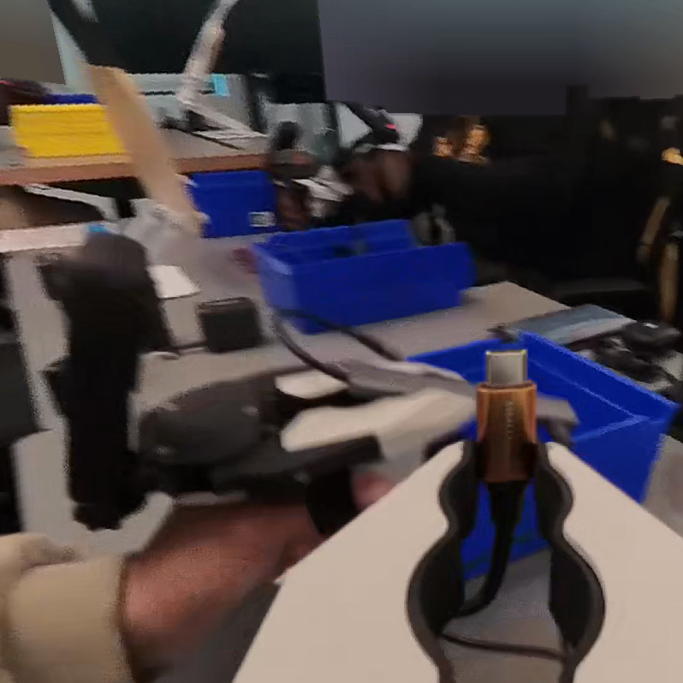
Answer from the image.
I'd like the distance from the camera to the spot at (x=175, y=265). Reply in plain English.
Somewhere near 1.55 metres.
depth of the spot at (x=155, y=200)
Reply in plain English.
Depth: 1.49 metres.
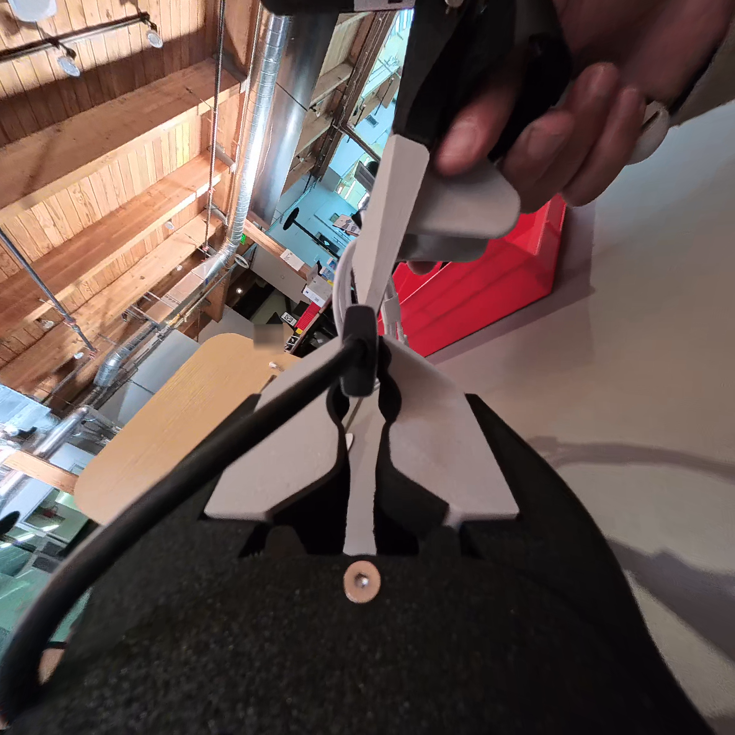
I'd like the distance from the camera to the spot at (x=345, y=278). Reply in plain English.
Somewhere near 0.14 metres.
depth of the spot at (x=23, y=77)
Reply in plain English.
Depth: 2.26 metres.
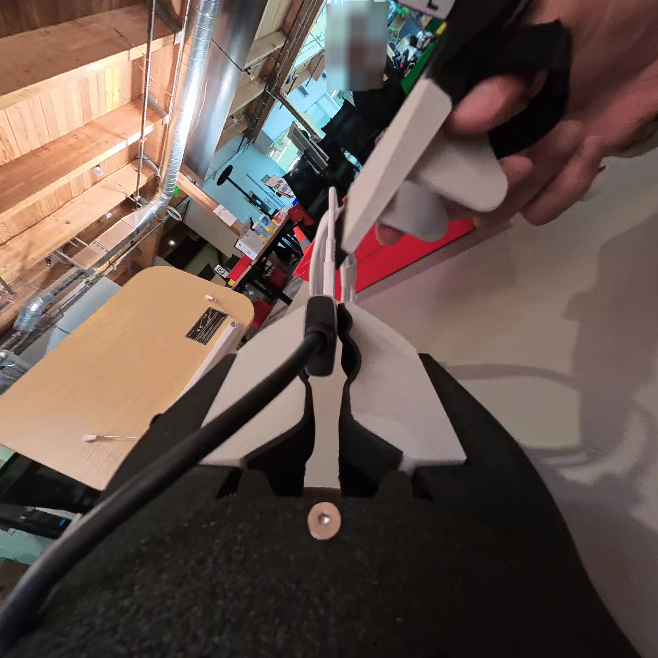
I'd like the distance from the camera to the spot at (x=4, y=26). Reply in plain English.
Somewhere near 2.36 metres.
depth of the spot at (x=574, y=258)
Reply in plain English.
Depth: 0.21 metres.
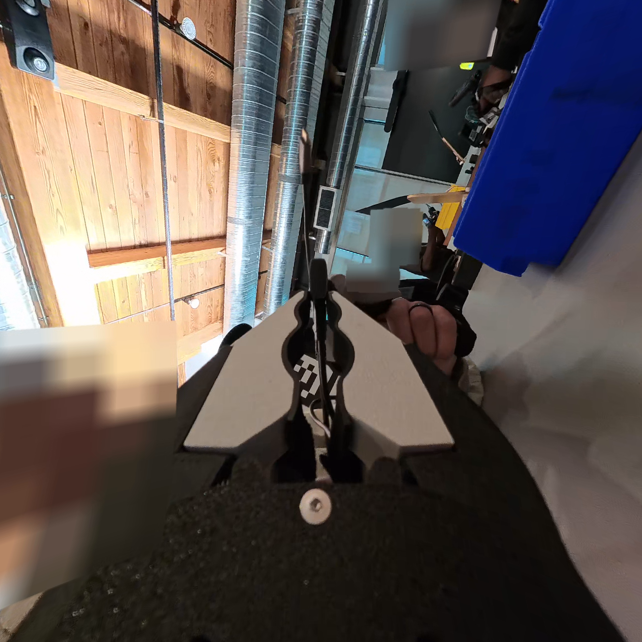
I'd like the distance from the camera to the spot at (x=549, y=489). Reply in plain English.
Somewhere near 0.17 metres.
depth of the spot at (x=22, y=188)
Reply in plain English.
Depth: 1.51 metres.
